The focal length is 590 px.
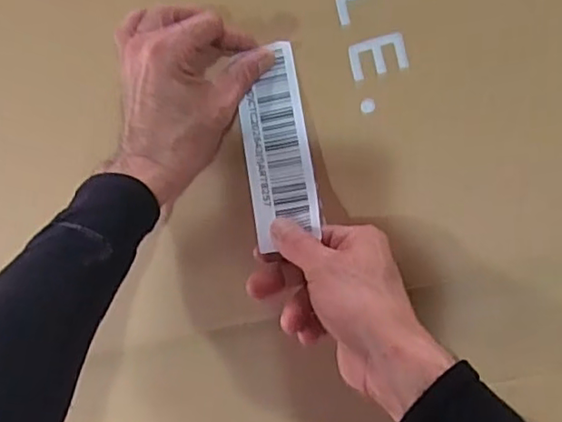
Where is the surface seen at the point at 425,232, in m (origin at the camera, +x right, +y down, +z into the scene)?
(0.103, 0.015, 0.419)

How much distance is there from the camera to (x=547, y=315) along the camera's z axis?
411 millimetres

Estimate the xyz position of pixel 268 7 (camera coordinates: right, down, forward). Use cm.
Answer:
(-0.9, -15.0, 43.5)

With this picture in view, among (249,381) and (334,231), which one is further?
(249,381)

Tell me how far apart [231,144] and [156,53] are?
0.315 ft

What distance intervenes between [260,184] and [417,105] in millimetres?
125

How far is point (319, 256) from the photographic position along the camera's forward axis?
36.0 cm

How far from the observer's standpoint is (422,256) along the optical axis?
418mm

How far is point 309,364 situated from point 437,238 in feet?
0.425

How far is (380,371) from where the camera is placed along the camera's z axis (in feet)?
1.069

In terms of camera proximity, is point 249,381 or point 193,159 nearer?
point 193,159

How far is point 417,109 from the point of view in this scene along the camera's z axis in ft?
1.369

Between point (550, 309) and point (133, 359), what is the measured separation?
12.21 inches

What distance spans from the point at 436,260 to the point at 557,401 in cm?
12.5

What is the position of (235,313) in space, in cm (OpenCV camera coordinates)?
(-3.4, 7.6, 43.6)

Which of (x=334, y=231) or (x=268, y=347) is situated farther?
(x=268, y=347)

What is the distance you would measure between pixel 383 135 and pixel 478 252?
106mm

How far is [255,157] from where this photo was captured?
0.418 m

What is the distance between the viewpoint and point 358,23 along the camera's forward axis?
1.379ft

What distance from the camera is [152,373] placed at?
0.455 meters

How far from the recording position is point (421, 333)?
0.318m
